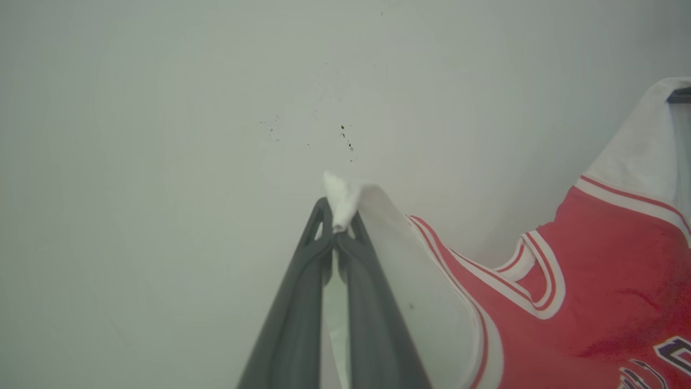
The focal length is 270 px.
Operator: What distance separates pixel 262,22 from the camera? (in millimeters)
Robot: It's about 321 millimeters away.
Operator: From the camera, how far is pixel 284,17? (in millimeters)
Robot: 324 millimeters.
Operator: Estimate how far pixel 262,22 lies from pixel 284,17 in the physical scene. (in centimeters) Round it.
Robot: I'd say 3 centimeters.
